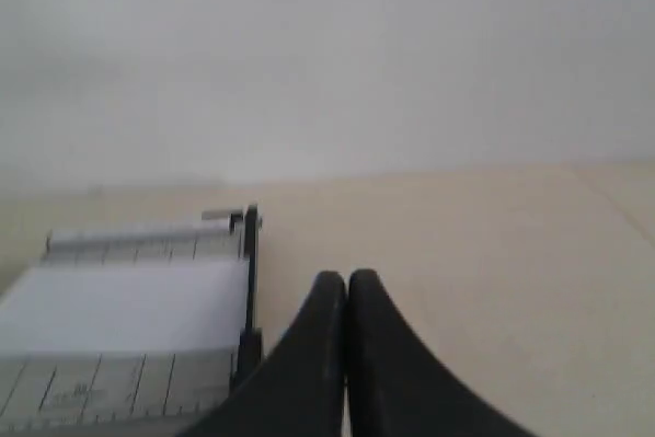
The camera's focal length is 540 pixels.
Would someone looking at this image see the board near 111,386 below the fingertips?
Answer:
yes
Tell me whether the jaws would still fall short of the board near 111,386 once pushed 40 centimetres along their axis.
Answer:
no
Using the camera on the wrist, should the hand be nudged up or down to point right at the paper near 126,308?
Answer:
down
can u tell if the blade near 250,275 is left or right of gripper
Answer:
left
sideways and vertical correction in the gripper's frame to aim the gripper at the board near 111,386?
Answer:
15.2 centimetres to the left, 18.8 centimetres down
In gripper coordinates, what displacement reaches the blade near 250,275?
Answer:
7.9 centimetres to the left, 17.3 centimetres down, 29.0 centimetres forward
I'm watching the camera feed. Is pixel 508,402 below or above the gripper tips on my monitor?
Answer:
below
